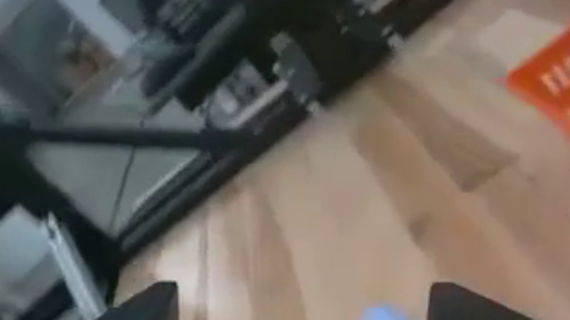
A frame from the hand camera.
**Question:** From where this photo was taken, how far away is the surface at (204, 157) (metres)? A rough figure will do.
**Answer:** approx. 0.72 metres

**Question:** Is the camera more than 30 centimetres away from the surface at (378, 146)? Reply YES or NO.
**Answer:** YES

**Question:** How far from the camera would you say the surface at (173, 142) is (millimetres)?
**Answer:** approx. 650 millimetres

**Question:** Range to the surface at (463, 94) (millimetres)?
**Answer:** approx. 472 millimetres

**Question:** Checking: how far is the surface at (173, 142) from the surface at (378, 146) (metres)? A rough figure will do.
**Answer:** approx. 0.25 metres

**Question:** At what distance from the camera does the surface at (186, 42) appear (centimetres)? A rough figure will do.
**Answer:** approx. 47 centimetres

